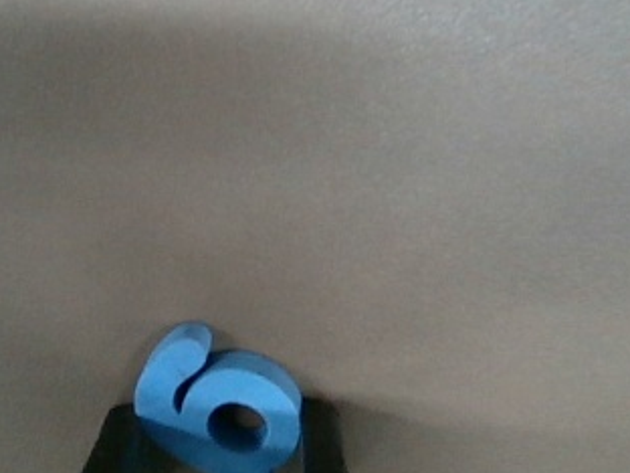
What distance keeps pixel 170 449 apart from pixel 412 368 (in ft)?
0.161

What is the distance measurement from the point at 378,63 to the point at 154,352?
68 millimetres

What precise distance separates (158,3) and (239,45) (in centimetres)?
1.6

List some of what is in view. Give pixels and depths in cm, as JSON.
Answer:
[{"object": "blue letter", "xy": [215, 411], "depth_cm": 15.4}]

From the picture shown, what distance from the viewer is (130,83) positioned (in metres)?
0.136

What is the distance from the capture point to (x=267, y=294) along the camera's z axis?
150 millimetres

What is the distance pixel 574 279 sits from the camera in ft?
0.506

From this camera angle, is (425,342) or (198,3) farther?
(425,342)

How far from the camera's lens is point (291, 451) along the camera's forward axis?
0.152m

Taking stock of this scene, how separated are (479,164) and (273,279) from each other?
4.4 cm

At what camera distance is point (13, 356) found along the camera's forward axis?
0.150 meters

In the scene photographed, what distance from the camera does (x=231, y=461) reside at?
15.3 centimetres

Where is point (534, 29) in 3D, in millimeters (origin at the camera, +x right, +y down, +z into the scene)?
(39, -37, 139)

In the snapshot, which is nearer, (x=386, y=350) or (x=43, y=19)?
(x=43, y=19)

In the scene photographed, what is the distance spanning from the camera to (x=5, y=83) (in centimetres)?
13.4

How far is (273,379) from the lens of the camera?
14.8cm

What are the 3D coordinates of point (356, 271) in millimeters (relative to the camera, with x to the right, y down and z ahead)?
(8, 6, 150)
